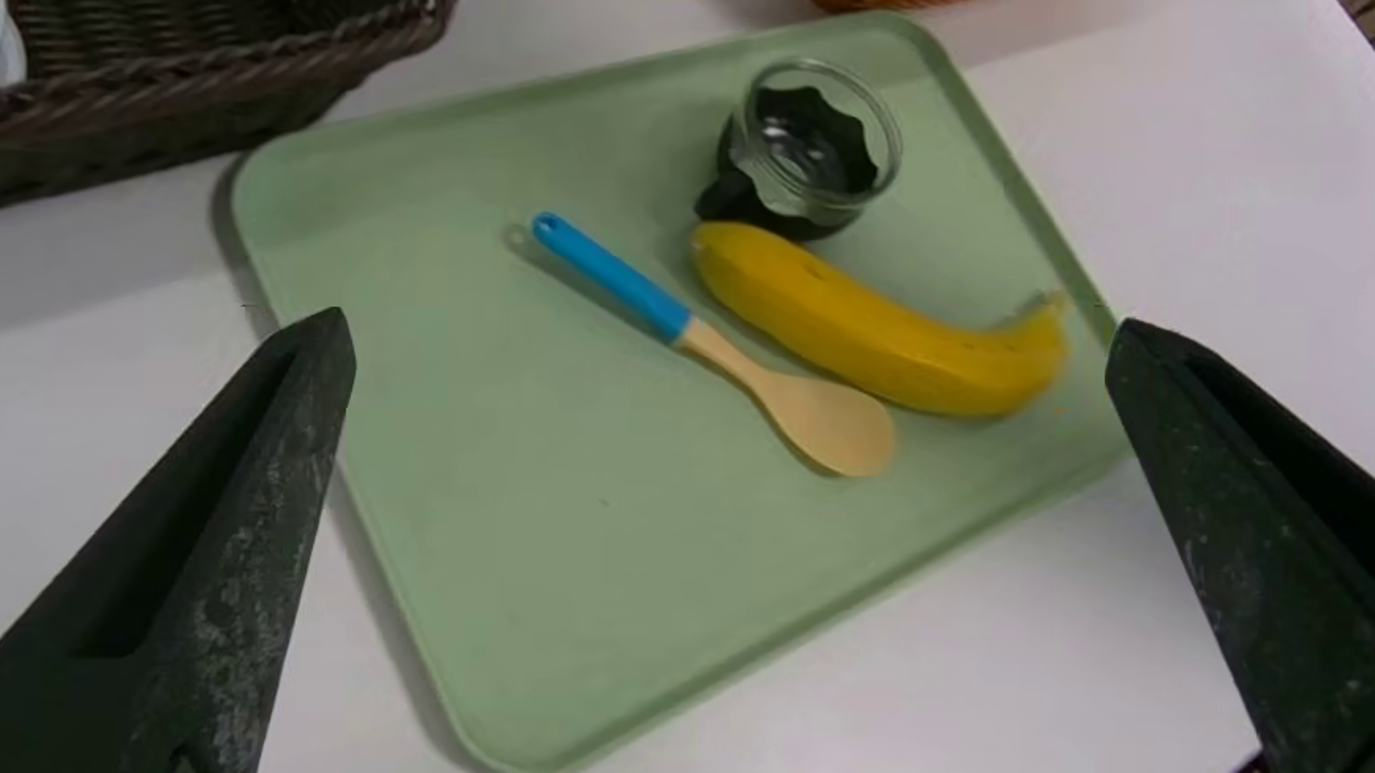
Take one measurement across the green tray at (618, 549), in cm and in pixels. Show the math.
True size ~ 26.9 cm
Edge pixels: (580, 75), (828, 622)
Size in the image = sqrt((828 - 580)**2 + (622 - 75)**2) = 601 px
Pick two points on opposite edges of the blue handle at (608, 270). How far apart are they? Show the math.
True size ~ 7.7 cm
Edge pixels: (538, 215), (683, 330)
Size in the image = sqrt((683 - 538)**2 + (330 - 215)**2) = 185 px
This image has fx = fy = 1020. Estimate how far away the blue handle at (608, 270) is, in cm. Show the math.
Distance = focal length * true size / size in the image = 1020 * 7.7 / 185 = 42.5 cm
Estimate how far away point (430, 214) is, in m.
0.43
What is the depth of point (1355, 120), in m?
0.68
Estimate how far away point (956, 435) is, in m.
0.47
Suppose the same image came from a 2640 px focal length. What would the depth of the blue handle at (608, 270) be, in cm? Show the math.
Distance = focal length * true size / size in the image = 2640 * 7.7 / 185 = 109.9 cm
